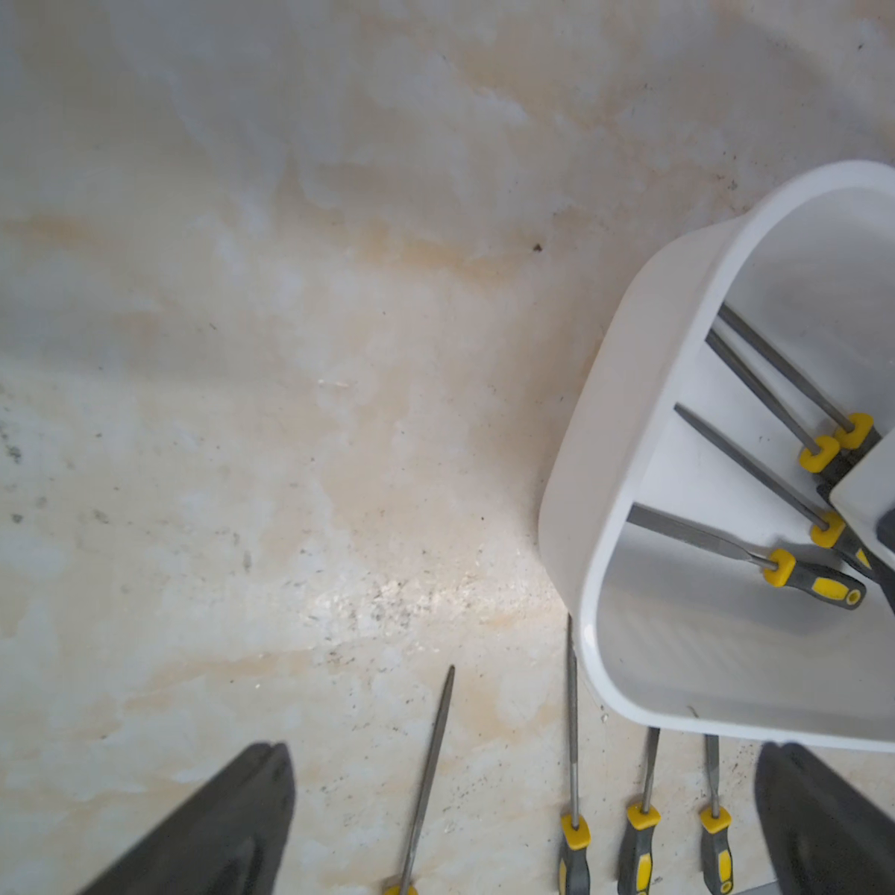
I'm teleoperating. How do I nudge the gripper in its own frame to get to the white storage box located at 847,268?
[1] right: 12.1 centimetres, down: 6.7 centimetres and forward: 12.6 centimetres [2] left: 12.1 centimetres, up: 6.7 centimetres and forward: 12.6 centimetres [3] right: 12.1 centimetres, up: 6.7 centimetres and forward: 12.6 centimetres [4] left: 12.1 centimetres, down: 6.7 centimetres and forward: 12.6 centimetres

[3] right: 12.1 centimetres, up: 6.7 centimetres and forward: 12.6 centimetres

